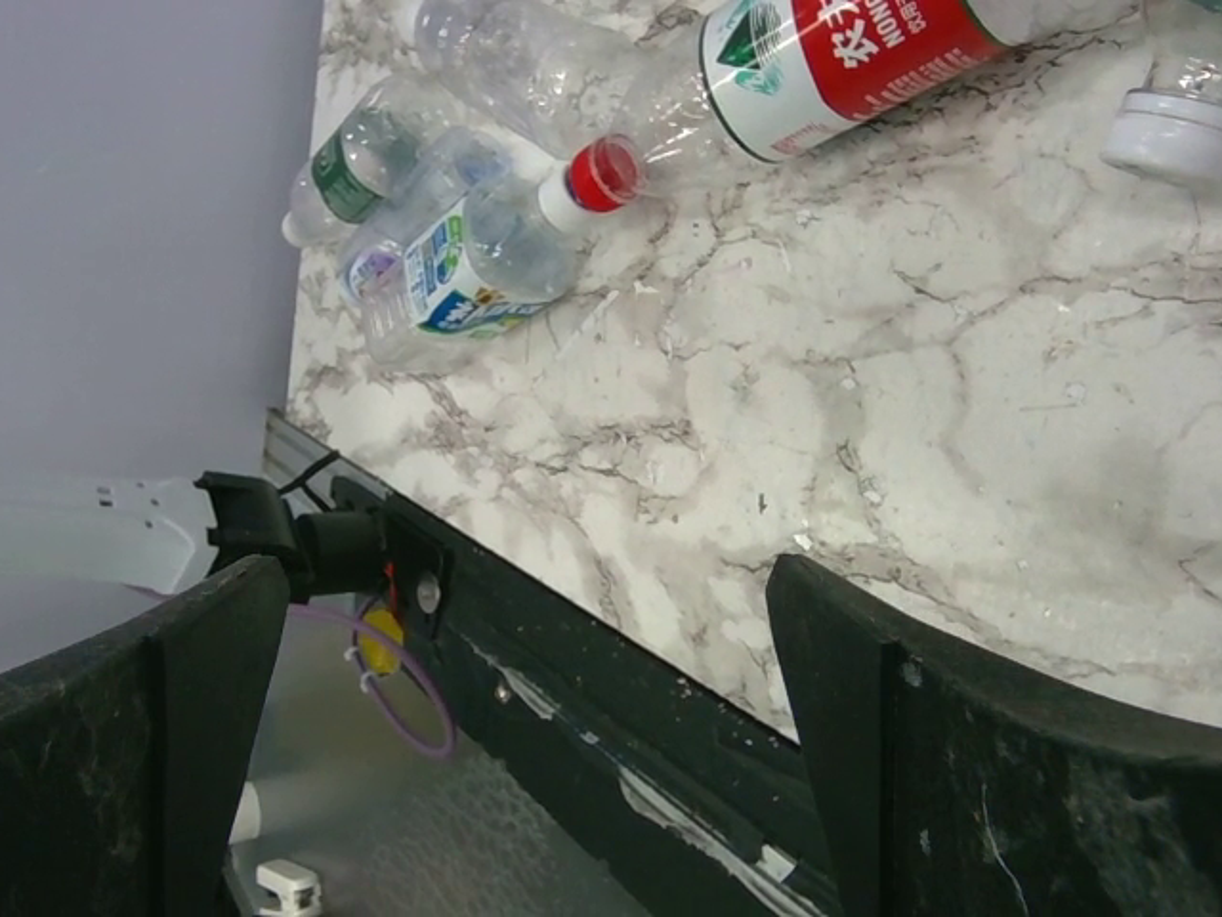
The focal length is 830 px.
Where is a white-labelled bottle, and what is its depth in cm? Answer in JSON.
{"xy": [489, 266], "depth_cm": 43.0}
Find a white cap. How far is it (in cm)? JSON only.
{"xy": [1175, 142], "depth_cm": 20.5}
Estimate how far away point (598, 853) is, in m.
0.448
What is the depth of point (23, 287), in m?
0.706
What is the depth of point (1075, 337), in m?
0.263
